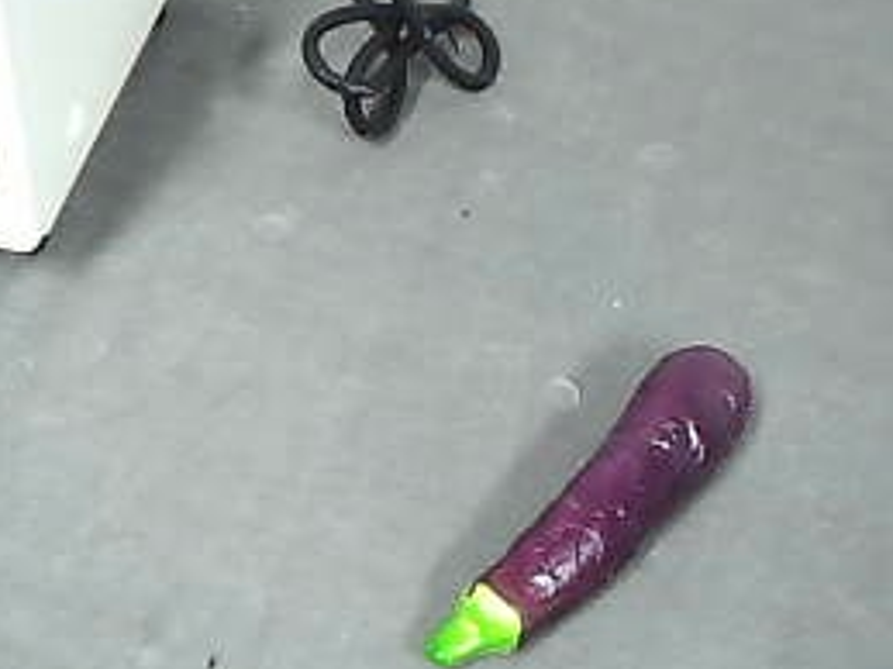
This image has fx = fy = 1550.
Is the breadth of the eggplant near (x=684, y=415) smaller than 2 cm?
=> No.
